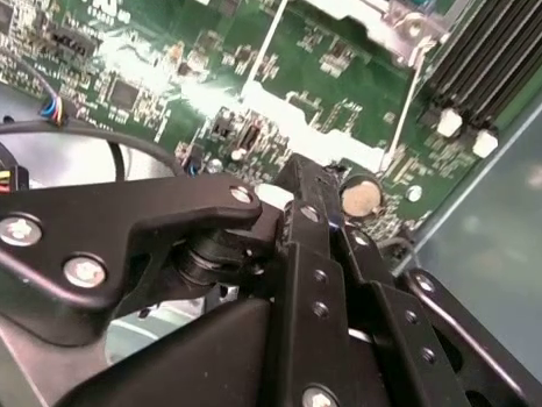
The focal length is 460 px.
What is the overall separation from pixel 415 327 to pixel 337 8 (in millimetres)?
133

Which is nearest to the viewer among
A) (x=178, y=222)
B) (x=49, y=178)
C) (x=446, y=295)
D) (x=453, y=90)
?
(x=178, y=222)

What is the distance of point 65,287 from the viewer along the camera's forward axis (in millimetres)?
64

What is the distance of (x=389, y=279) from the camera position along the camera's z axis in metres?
0.114

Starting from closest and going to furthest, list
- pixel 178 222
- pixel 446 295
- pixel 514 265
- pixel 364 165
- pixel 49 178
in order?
pixel 178 222
pixel 446 295
pixel 514 265
pixel 364 165
pixel 49 178

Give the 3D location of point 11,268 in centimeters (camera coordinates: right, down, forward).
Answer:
(-3.6, 0.9, 6.3)

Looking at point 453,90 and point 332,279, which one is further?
point 453,90

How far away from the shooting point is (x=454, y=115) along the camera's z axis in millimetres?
196

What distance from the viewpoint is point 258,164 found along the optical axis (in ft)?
0.742

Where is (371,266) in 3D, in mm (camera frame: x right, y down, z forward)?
(26, 16, 116)

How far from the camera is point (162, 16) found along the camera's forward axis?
0.192 m

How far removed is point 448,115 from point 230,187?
0.400 ft

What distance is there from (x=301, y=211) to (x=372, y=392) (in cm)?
5.5

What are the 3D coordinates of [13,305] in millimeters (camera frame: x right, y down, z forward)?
(-37, 15, 65)

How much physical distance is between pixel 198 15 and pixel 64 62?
63 millimetres

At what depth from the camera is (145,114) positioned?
0.214 m

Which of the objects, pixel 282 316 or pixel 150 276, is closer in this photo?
pixel 282 316

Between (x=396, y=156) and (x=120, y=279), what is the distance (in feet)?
0.584

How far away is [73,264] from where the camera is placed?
0.225 ft

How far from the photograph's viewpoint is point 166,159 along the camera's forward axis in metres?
0.210

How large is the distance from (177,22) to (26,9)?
0.063 metres

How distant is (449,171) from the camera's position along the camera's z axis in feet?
0.747

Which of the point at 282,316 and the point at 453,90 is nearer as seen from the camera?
the point at 282,316
